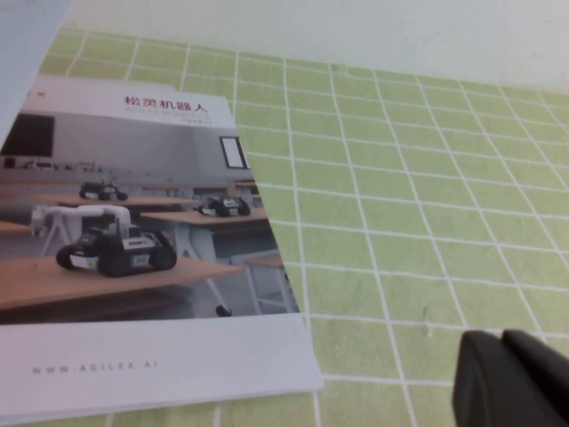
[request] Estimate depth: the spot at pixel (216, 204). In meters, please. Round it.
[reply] 0.36 m
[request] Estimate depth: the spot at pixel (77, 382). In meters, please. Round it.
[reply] 0.25 m
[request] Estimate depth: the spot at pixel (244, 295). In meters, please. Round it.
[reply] 0.31 m
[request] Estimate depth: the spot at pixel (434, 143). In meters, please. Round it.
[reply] 0.46 m
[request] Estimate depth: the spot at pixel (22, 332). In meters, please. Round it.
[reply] 0.26 m
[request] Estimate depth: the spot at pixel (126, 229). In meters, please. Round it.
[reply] 0.33 m
